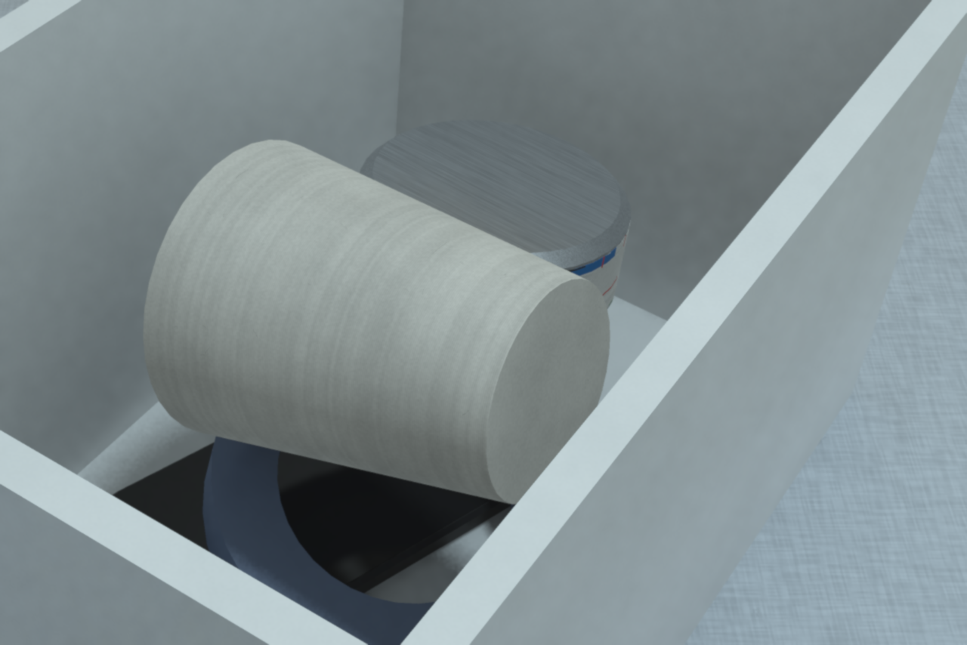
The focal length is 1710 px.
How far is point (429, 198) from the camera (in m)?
0.512
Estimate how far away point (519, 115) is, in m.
0.600
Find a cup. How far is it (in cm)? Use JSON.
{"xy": [367, 328], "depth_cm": 41.4}
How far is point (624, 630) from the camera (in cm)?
42.7
